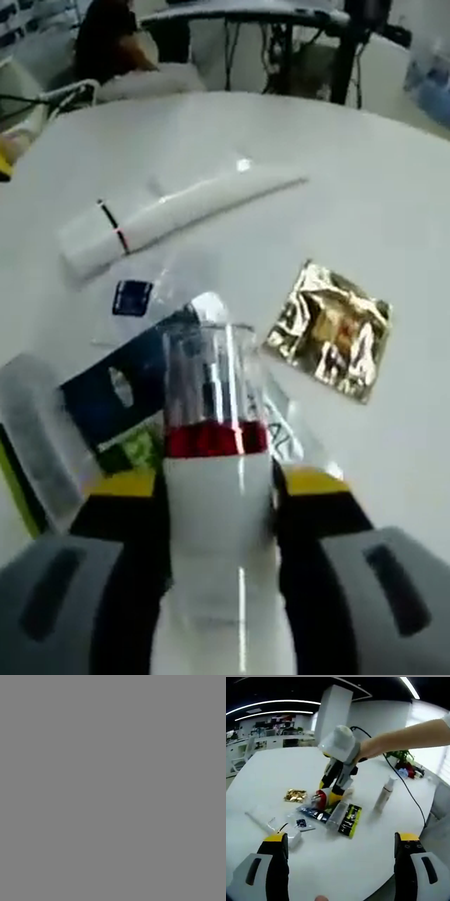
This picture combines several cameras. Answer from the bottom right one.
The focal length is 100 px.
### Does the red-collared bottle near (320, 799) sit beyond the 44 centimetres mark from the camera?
no

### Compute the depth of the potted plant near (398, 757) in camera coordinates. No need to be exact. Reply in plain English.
From where the picture was taken, the potted plant near (398, 757) is about 83 centimetres away.

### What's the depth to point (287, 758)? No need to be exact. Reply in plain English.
Looking through the camera, point (287, 758) is about 59 centimetres away.

